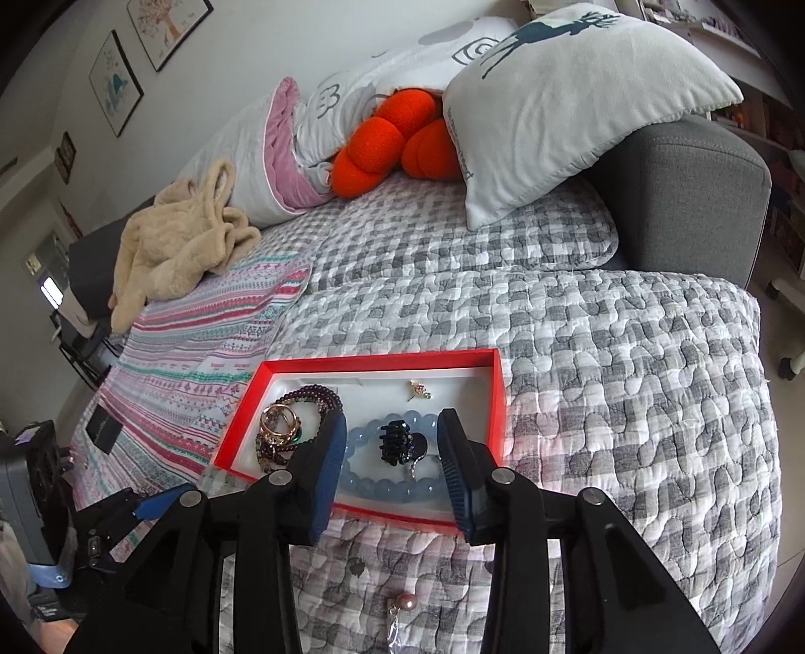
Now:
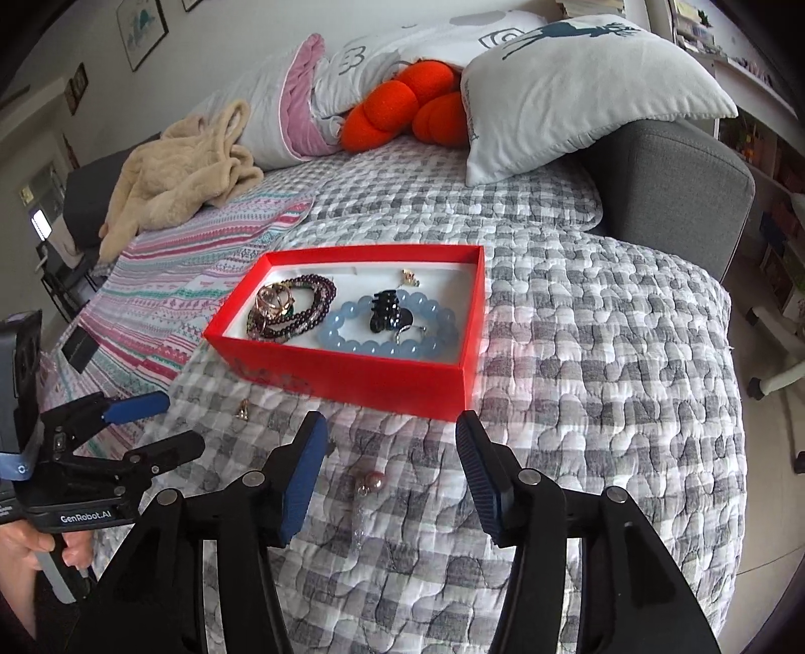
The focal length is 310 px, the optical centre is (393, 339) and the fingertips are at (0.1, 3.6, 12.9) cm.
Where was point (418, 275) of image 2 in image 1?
[428, 385]
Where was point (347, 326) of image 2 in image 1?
[359, 454]
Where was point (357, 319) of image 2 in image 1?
[368, 446]
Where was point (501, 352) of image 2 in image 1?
[527, 453]
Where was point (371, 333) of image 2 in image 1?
[384, 466]
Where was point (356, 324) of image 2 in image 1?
[368, 452]
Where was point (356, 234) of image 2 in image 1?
[358, 313]
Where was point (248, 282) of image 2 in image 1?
[252, 394]
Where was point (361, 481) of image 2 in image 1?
[393, 601]
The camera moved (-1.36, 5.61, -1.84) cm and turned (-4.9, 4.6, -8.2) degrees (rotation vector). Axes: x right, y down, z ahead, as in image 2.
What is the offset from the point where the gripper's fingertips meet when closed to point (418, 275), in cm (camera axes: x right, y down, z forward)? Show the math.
Match in image 1: (428, 385)
Lens distortion: small
Corrected for the turn = (428, 385) rotated by (4.9, -4.6, 8.2) degrees = (398, 361)
Parallax in y = 361 - 275 = 86 px
Pixels from centre = 361 - 339 = 22 px
Depth = (focal length · move down - pixels from centre · move ahead) / parallax = (310 · 5.61 - 22 · (-1.84)) / 86 = (1739.1 - (-40.48)) / 86 = 1779.58 / 86 = 20.7 cm
Right of the camera = (x - centre x) · depth / focal length = (418 - 393) · 20.7 / 310 = 1.7 cm
Down from the camera = (y - centre y) · depth / focal length = (275 - 339) · 20.7 / 310 = -4.3 cm
From the fingertips = (right, down, depth) - fingertips = (1.7, -4.3, 20.7) - (0.1, 3.6, 12.9) = (1.6, -7.9, 7.8) cm
Between the fingers? no
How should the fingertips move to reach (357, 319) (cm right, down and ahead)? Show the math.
Match in image 1: (368, 446)
Lens distortion: small
Corrected for the turn = (368, 446) rotated by (4.9, -4.6, 8.2) degrees = (331, 412)
Parallax in y = 412 - 319 = 93 px
Pixels from centre = 412 - 339 = 73 px
Depth = (focal length · move down - pixels from centre · move ahead) / parallax = (310 · 5.61 - 73 · (-1.84)) / 93 = (1739.1 - (-134.32)) / 93 = 1873.42 / 93 = 20.1 cm
Right of the camera = (x - centre x) · depth / focal length = (357 - 393) · 20.1 / 310 = -2.3 cm
Down from the camera = (y - centre y) · depth / focal length = (319 - 339) · 20.1 / 310 = -1.3 cm
From the fingertips = (right, down, depth) - fingertips = (-2.3, -1.3, 20.1) - (0.1, 3.6, 12.9) = (-2.4, -4.9, 7.2) cm
Between the fingers? no
